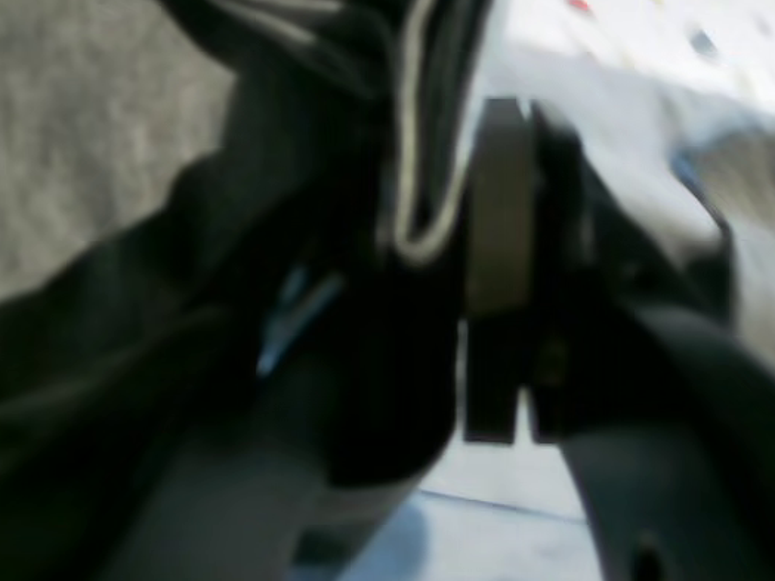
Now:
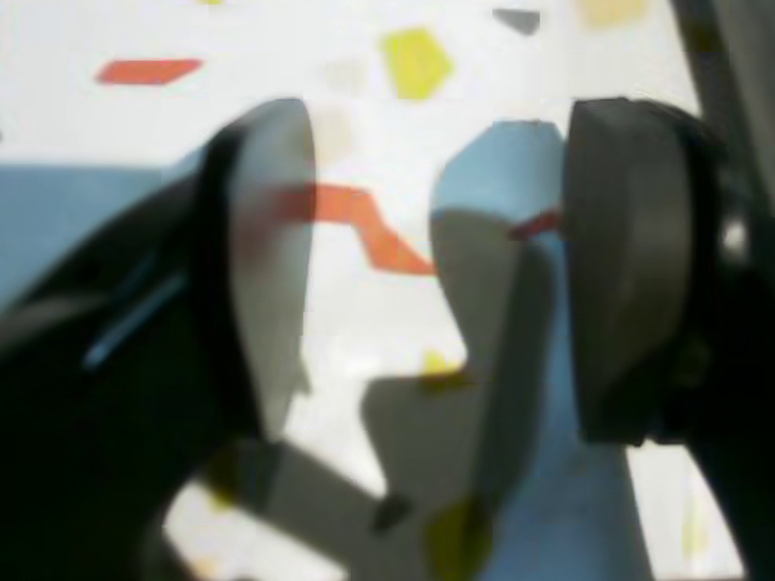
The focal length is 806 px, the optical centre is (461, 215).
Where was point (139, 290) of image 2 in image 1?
on the gripper
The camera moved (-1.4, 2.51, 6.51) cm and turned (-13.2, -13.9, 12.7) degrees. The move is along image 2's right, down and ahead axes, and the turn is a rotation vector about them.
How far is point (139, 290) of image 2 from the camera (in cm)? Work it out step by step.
In image 1: it moves with the camera, so can't triangulate
Depth by eye ≈ 7.9 cm
